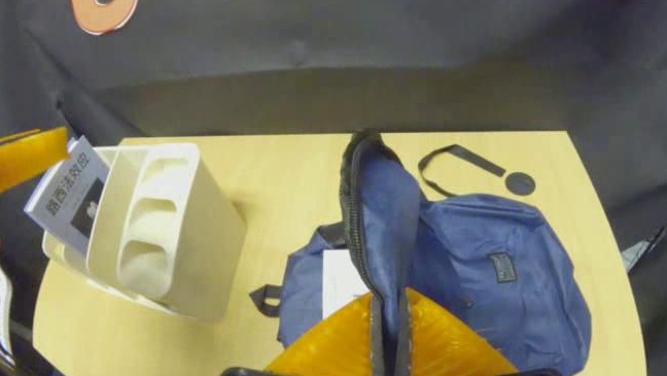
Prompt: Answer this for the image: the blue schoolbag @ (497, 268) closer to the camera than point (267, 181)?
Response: Yes.

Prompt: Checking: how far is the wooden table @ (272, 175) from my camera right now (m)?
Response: The wooden table @ (272, 175) sits about 0.701 meters away.

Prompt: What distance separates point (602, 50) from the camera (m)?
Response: The camera is 0.416 meters from point (602, 50).

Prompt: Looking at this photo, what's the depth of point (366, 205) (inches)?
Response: About 6.2 inches.

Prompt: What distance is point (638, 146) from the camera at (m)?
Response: Estimated at 0.528 meters.

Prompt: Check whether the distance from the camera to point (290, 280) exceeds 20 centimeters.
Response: Yes.

